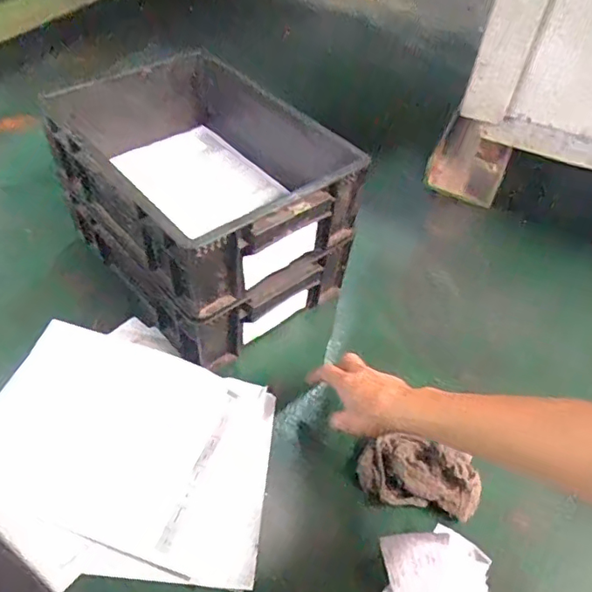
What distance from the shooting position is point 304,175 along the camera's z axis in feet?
2.380

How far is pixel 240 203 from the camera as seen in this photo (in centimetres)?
74.9

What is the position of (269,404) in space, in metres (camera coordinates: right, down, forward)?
(-0.031, 0.126, 0.619)

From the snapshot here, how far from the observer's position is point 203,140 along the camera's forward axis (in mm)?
793

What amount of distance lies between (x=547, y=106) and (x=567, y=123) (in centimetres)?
4.0

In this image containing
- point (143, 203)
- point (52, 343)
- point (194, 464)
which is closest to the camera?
point (143, 203)

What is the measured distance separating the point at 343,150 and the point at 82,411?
424 millimetres

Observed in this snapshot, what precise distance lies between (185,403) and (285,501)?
0.515 feet

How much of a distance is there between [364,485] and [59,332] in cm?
40.8

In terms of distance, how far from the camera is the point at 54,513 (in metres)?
0.535

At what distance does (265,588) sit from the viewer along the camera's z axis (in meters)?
0.505

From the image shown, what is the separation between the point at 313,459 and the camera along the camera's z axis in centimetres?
58.7

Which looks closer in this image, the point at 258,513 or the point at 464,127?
the point at 258,513

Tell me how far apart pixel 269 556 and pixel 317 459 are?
110mm

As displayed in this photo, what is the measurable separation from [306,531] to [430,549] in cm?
12.5

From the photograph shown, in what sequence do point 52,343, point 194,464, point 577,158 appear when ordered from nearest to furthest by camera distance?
point 194,464 < point 52,343 < point 577,158

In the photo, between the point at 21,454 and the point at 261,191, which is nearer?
the point at 21,454

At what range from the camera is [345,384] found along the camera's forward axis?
0.541m

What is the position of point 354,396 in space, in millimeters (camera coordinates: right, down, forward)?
(57, 98, 521)

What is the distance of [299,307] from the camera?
0.734 meters

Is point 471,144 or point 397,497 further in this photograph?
point 471,144

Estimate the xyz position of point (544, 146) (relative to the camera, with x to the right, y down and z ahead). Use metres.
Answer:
(0.337, -0.203, 0.726)

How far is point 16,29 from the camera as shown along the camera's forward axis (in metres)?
0.862
